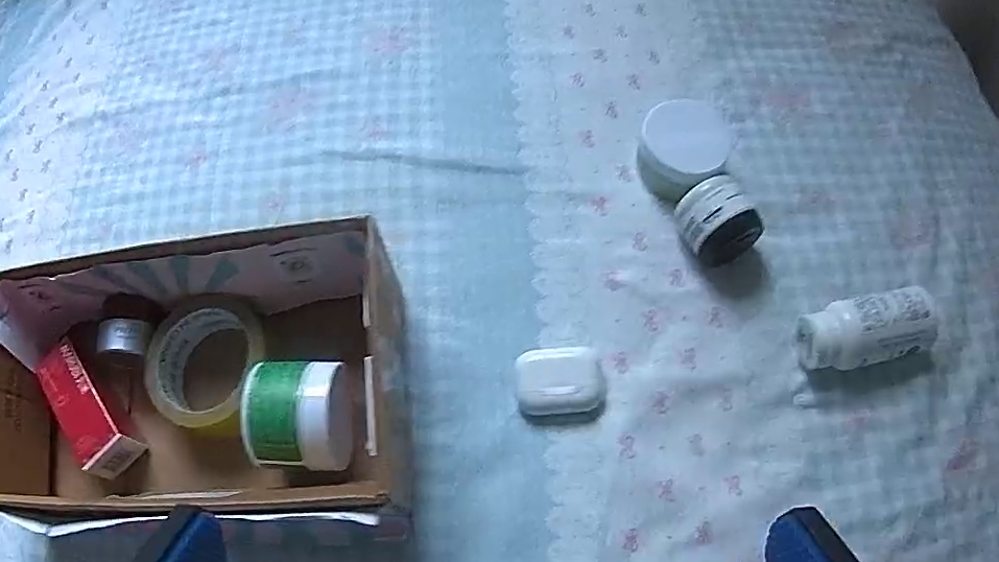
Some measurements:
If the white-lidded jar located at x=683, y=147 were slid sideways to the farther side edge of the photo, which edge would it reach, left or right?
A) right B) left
B
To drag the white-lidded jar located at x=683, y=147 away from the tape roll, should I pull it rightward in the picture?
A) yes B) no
A
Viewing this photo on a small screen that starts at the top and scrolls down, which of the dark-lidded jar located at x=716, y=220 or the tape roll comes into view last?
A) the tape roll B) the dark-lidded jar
A
